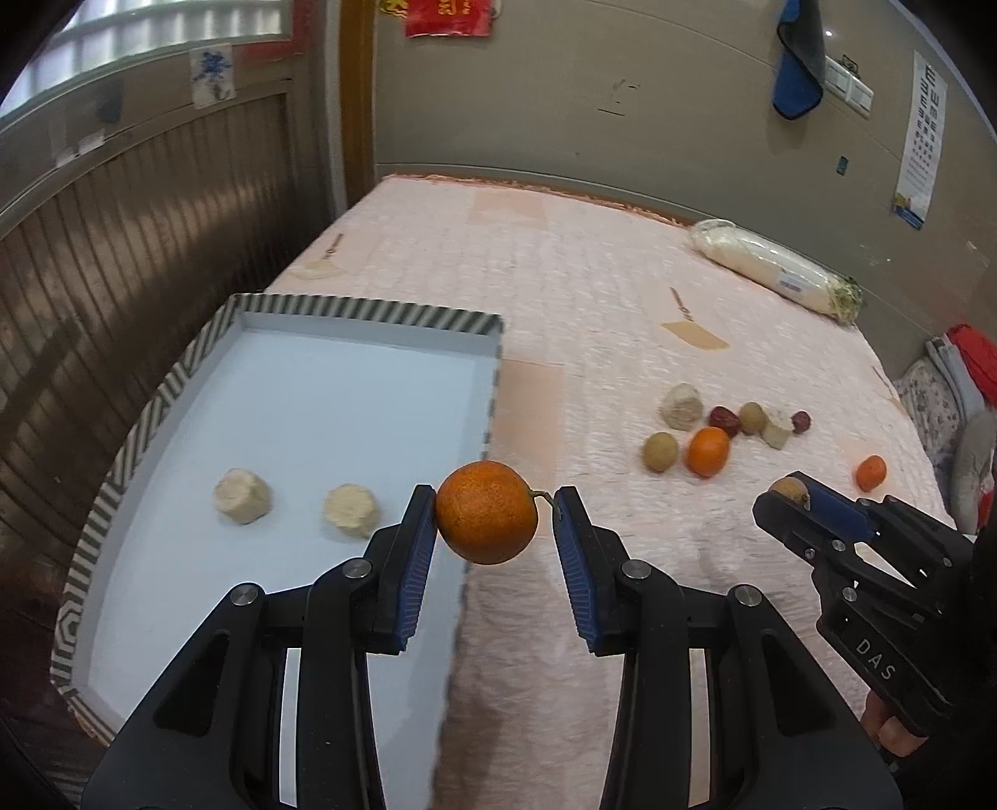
If the arm is centered on the fruit group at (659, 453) and needs to be centered on the beige round chunk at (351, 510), does it move left or right in the camera view?

left

Answer false or true: the orange fruit at (486, 510) is to the right of the fruit group.

false

